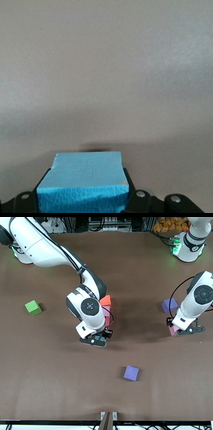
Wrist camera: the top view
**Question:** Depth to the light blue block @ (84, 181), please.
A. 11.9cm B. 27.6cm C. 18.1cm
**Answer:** A.

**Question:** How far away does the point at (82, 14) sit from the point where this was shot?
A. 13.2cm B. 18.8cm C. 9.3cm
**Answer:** B.

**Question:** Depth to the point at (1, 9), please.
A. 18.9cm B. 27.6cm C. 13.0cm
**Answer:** A.

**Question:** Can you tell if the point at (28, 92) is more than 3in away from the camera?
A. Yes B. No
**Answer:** A.

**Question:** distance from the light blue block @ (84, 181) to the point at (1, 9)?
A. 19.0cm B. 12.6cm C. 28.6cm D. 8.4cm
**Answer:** A.

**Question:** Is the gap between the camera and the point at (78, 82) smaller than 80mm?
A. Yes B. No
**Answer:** B.

